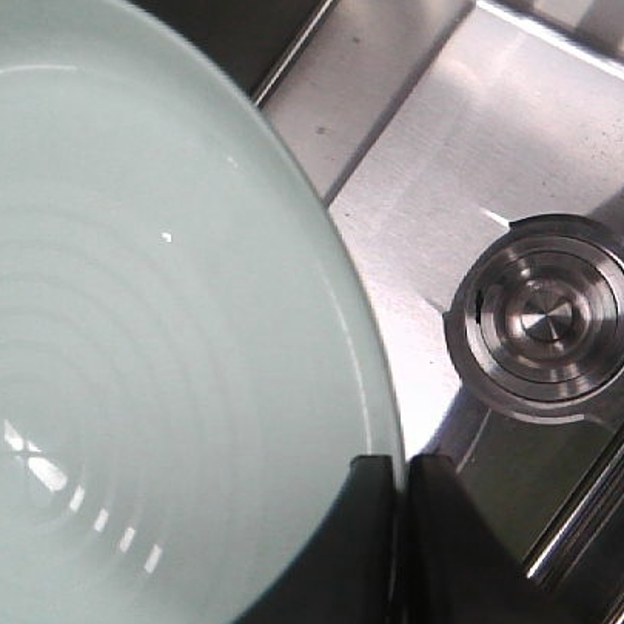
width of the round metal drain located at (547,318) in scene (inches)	5
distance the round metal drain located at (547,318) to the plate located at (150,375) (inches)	15
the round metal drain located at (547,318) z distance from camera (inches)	20
